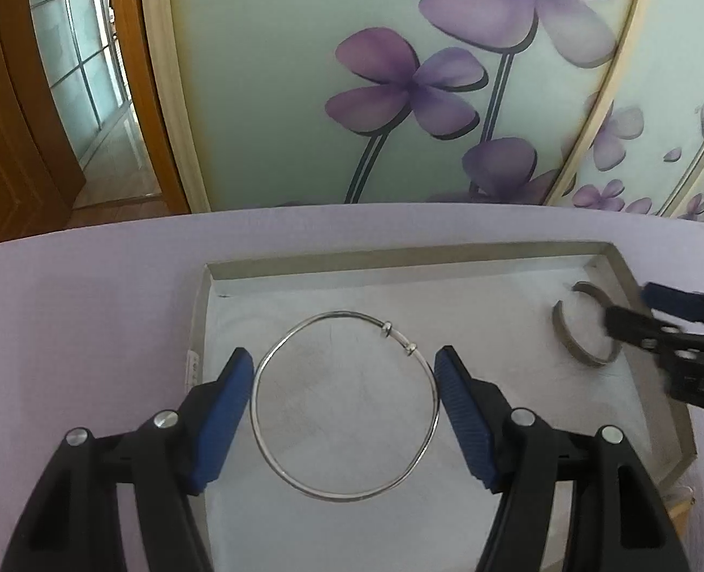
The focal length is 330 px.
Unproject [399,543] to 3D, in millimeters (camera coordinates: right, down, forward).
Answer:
(23, 119, 118)

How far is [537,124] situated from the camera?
1.774ft

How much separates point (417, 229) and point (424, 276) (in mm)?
47

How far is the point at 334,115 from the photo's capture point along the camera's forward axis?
19.70 inches

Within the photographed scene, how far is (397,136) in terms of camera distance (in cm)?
55.1

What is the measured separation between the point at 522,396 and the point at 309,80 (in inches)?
19.51

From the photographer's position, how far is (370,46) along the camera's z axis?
401 mm

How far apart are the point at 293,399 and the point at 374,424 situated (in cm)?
4.1

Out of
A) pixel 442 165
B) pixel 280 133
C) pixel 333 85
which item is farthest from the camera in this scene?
pixel 442 165

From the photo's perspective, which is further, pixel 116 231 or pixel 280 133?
pixel 280 133

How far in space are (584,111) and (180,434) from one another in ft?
2.65

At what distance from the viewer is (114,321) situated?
0.538 feet

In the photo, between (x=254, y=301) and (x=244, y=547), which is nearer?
(x=244, y=547)

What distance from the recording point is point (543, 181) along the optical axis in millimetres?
680

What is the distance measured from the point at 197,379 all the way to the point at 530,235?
0.25 metres

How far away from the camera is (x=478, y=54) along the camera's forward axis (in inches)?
16.45

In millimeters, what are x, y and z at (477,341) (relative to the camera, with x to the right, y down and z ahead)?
(72, 32, 179)

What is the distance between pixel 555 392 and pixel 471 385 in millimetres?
124

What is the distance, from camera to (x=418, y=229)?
0.747ft

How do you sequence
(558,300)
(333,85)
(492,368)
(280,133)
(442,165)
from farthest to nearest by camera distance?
(442,165), (280,133), (333,85), (558,300), (492,368)

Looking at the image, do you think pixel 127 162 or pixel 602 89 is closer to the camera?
pixel 602 89

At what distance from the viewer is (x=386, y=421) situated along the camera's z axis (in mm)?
151

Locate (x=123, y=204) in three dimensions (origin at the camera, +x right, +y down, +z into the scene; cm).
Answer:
(-109.2, -37.6, 127.9)
